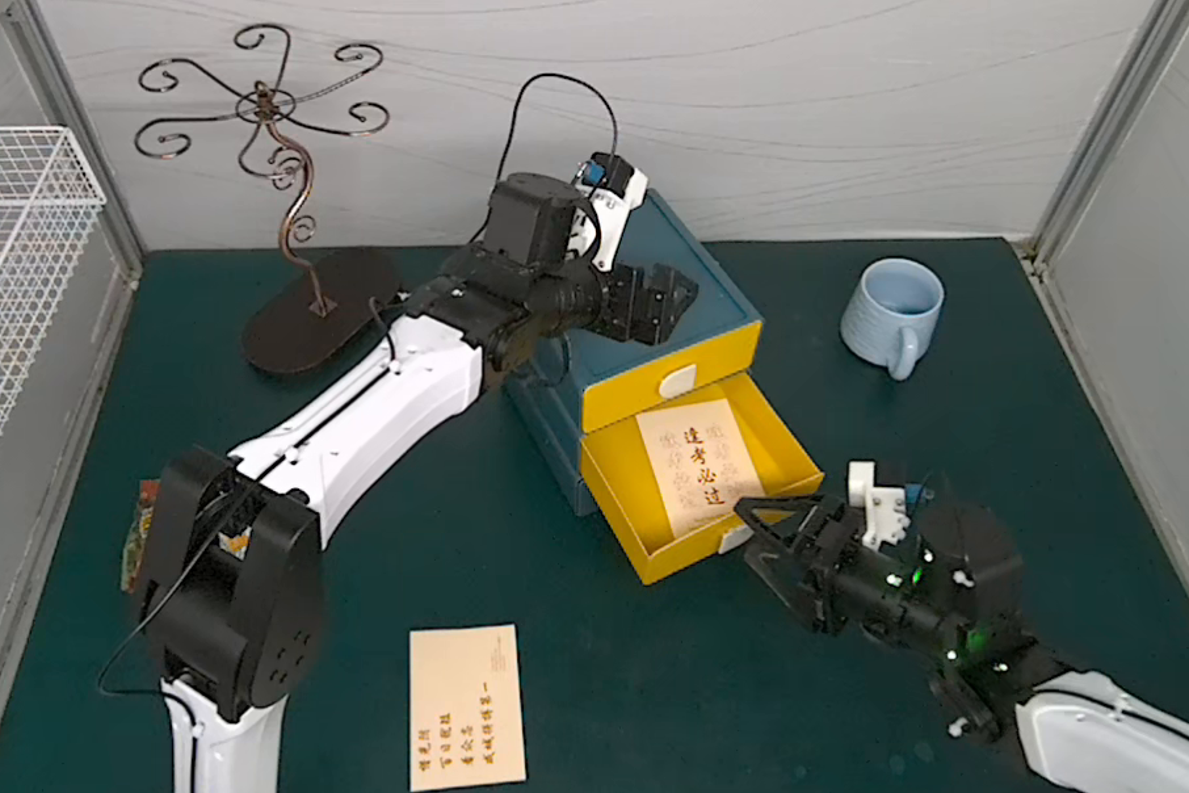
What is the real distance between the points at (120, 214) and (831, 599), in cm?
94.3
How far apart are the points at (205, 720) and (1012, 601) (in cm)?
52.7
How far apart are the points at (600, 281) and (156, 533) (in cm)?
39.4
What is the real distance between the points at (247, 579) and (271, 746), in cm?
16.6
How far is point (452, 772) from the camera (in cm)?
83.4
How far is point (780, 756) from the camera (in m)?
0.838
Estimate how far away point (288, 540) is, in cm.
49.1
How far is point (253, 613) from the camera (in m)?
0.502
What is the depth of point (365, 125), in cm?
88.5
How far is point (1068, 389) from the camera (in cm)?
111.7
